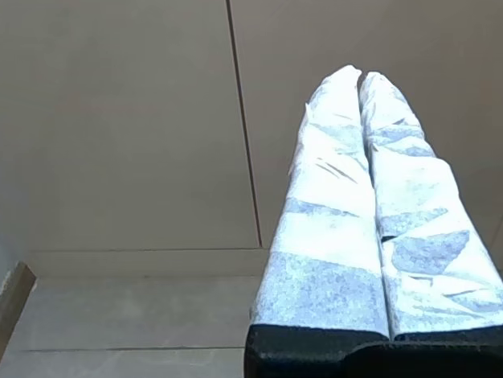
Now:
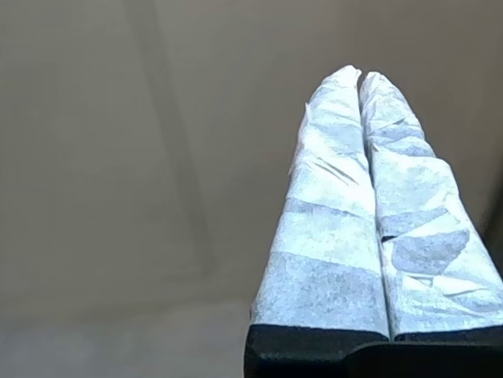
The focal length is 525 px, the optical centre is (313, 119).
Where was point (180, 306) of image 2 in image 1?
[227, 275]
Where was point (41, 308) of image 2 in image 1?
[100, 261]
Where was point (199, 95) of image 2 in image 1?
[271, 70]
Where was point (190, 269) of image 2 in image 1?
[242, 240]
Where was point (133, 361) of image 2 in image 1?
[180, 321]
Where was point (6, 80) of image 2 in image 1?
[96, 40]
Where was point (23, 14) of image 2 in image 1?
out of view
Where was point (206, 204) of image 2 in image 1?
[264, 177]
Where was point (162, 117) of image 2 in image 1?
[234, 88]
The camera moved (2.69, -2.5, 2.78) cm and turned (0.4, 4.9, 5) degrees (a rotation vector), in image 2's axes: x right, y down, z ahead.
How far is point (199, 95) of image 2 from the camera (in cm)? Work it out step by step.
Match in image 1: (271, 70)
Lens distortion: small
With the camera's turn undone = (271, 70) rotated by (-0.4, -4.9, -5) degrees = (221, 79)
Parallax in x = 221 - 199 = 22 px
Pixels from centre = 221 - 313 = -92 px
Depth = (focal length × move right - pixels from centre × move ahead) / parallax = (525 × 2.69 - (-92) × 2.78) / 22 = (1412.25 - (-255.76)) / 22 = 1668.01 / 22 = 75.8 cm
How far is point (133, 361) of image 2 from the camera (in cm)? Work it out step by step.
Match in image 1: (180, 321)
Lens distortion: small
With the camera's turn undone = (180, 321) rotated by (-0.4, -4.9, -5) degrees = (150, 343)
Parallax in y = 343 - 361 = -18 px
Pixels from centre = 343 - 119 = 224 px
Depth = (focal length × move down - pixels from centre × move ahead) / parallax = (525 × (-2.5) - 224 × 2.78) / (-18) = (-1312.5 - 622.72) / (-18) = -1935.22 / (-18) = 107.5 cm
